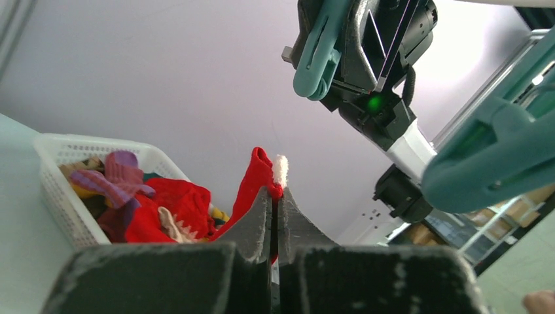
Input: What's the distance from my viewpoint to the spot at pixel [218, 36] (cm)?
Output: 66 cm
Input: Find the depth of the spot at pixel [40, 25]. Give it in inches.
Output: 23 in
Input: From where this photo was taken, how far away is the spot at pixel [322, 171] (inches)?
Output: 33 in
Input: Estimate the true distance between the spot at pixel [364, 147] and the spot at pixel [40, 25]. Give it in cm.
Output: 84 cm
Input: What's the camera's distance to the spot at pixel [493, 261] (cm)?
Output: 285 cm
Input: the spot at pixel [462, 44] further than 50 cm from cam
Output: Yes
